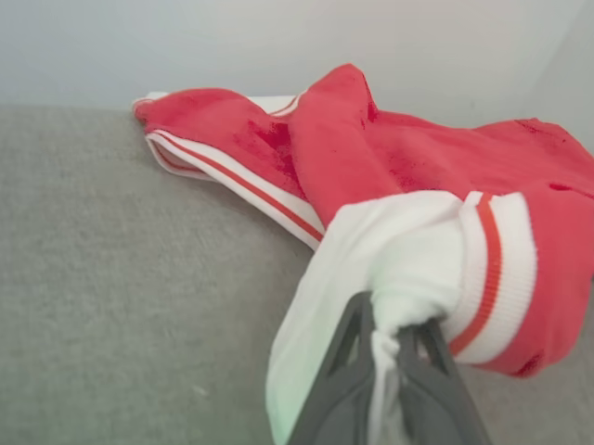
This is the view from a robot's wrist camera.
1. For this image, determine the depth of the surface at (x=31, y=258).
19.5 cm
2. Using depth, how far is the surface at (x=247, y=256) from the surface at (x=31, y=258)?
8.1 cm
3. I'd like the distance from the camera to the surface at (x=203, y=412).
15.5 cm
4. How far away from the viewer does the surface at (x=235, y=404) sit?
15.9 cm
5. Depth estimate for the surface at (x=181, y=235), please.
21.7 cm
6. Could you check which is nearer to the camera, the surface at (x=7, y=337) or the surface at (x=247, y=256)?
the surface at (x=7, y=337)
